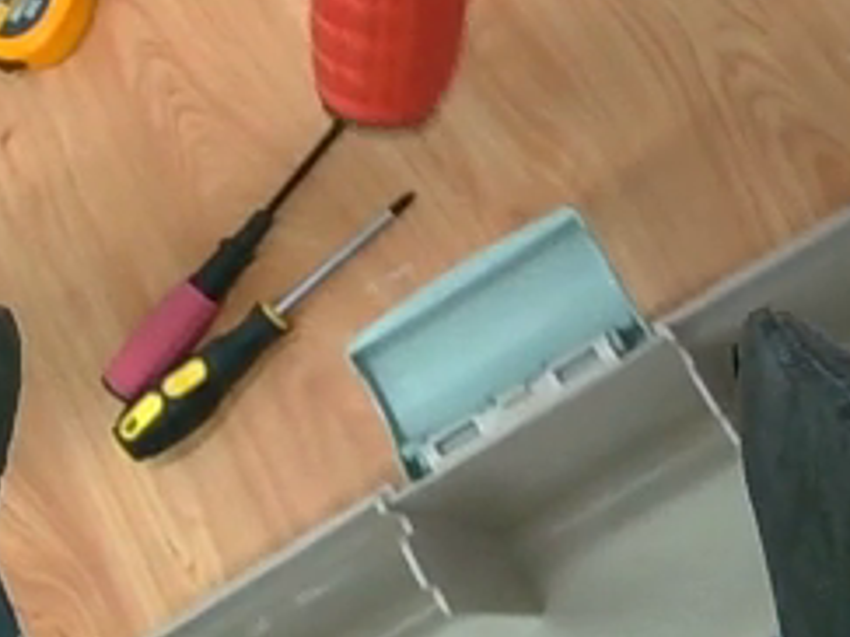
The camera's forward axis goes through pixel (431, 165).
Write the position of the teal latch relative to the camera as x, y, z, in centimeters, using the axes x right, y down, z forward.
(3.1, 4.7, 42.9)
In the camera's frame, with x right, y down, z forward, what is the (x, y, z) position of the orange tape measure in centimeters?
(-18.8, -7.0, 63.2)
